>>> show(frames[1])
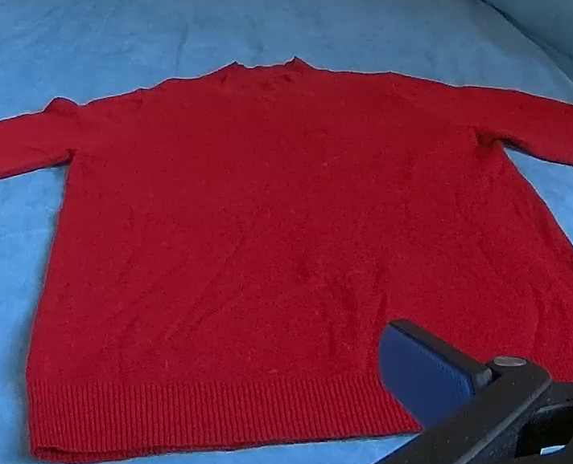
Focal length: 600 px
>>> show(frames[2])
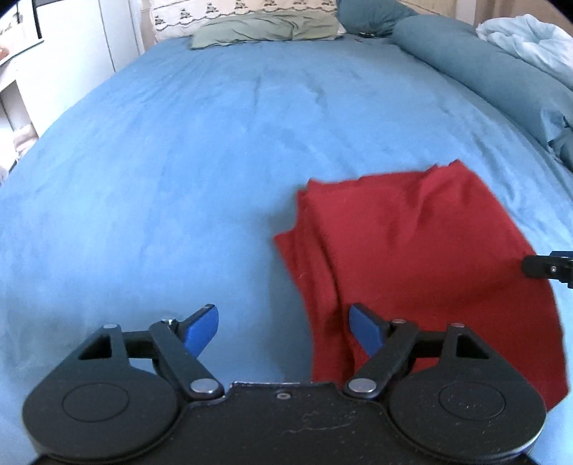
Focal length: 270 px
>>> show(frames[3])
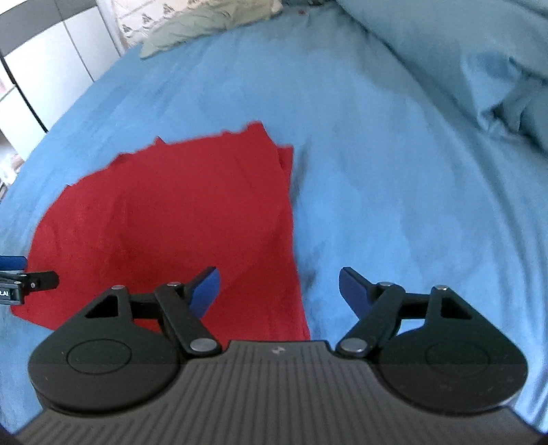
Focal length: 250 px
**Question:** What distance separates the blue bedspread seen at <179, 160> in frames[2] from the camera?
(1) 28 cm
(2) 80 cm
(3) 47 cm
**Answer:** 1

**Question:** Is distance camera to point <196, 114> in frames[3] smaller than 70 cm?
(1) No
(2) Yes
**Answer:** 2

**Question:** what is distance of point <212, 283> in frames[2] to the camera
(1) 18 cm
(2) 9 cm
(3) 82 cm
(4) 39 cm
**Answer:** 1

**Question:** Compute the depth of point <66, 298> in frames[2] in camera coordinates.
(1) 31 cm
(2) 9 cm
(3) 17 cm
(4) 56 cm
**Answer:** 3

